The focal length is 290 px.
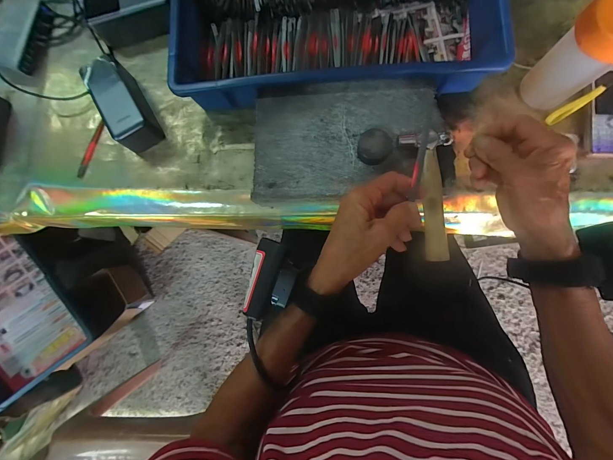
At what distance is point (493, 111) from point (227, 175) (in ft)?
1.275

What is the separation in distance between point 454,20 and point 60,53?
2.002 ft

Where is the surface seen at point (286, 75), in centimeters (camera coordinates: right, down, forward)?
(-2.5, -19.5, 36.0)

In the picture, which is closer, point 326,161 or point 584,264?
point 584,264

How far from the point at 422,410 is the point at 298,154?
0.951 ft

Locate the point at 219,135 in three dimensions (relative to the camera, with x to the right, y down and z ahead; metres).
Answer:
(-0.130, -0.141, 0.427)

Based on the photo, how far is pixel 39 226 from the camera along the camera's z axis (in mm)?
481

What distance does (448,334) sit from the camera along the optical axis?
17.32 inches

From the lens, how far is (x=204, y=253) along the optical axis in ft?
3.152

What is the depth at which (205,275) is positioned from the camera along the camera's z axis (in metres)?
0.963

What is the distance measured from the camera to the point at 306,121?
36.2 centimetres

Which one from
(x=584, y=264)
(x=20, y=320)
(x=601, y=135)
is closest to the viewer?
(x=584, y=264)

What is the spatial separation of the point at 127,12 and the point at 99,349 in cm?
93.0

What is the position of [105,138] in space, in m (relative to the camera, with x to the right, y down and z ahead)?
(-0.306, -0.139, 0.434)

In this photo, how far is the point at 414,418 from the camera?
21.9cm

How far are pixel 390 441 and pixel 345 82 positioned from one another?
0.375 m

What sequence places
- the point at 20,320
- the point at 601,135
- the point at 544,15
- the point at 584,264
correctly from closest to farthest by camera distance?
the point at 584,264, the point at 601,135, the point at 544,15, the point at 20,320

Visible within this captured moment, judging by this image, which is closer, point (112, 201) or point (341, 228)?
point (341, 228)

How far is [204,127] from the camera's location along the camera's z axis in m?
0.432

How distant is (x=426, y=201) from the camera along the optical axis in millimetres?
324

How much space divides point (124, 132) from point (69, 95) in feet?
0.509

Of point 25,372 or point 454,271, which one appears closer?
point 454,271

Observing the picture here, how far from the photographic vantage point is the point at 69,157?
42.5cm
